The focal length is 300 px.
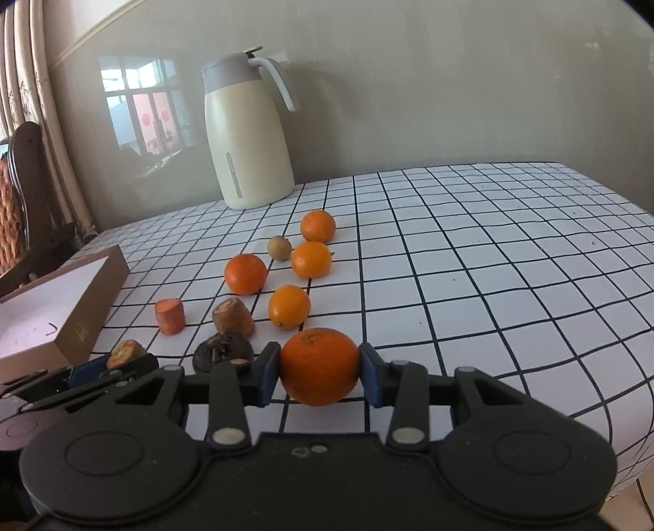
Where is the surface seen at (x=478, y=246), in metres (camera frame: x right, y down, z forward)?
(0.157, -0.030, 0.275)

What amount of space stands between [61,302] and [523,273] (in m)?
0.600

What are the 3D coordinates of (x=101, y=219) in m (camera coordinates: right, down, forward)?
(-0.620, -0.164, 0.688)

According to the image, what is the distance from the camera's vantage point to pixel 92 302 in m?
0.268

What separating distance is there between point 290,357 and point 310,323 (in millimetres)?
113

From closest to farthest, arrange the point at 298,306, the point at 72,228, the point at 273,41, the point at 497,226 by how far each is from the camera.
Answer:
1. the point at 298,306
2. the point at 497,226
3. the point at 273,41
4. the point at 72,228

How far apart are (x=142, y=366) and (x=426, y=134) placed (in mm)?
597

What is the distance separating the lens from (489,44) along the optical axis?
407 millimetres

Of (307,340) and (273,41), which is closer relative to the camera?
(307,340)

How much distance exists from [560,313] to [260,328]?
23.5 cm

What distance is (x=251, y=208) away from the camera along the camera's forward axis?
0.500m

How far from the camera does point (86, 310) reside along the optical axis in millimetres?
251

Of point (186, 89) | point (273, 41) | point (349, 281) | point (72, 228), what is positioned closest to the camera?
point (349, 281)

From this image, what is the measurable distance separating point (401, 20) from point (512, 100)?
0.919 feet

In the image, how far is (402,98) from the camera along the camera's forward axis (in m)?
0.502

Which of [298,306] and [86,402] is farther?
[298,306]

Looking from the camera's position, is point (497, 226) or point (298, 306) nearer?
point (298, 306)

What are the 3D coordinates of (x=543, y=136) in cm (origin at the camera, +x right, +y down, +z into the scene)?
(49.3, -31.2, 48.8)

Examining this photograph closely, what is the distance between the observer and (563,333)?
16.0 centimetres

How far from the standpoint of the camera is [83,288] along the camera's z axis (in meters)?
0.364

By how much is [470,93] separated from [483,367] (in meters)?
0.563

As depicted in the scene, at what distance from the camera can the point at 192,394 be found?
8.5 centimetres

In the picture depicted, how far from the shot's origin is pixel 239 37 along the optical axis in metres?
0.453
